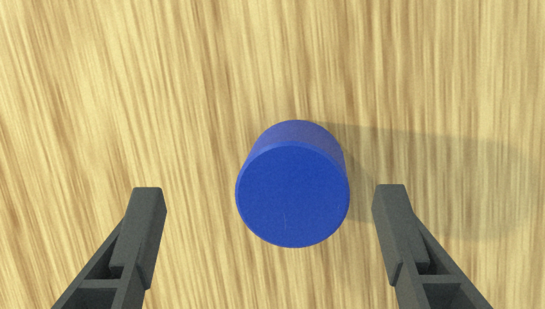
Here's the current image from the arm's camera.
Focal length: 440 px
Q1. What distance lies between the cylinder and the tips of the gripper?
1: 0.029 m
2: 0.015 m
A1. 1

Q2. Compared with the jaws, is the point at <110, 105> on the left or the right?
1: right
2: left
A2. 2

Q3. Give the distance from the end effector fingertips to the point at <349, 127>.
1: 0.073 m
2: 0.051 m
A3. 1

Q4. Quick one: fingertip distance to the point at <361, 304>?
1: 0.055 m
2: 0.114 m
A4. 2

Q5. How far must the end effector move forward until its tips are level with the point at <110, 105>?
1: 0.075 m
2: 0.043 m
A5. 1

